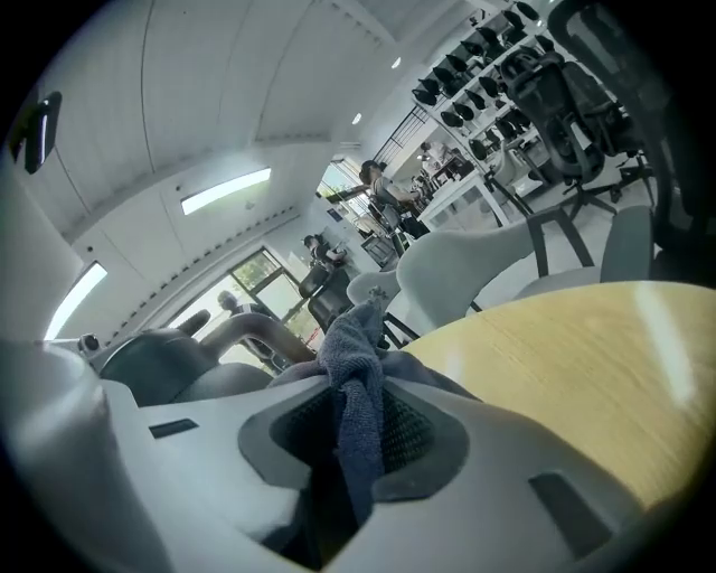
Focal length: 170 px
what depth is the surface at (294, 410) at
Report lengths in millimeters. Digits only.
78
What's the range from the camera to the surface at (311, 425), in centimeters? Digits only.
8.1
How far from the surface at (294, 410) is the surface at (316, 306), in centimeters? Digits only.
143.5
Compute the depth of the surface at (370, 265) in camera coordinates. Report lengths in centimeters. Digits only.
387.9
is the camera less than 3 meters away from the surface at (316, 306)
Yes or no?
Yes
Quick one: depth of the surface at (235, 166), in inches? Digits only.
62.4
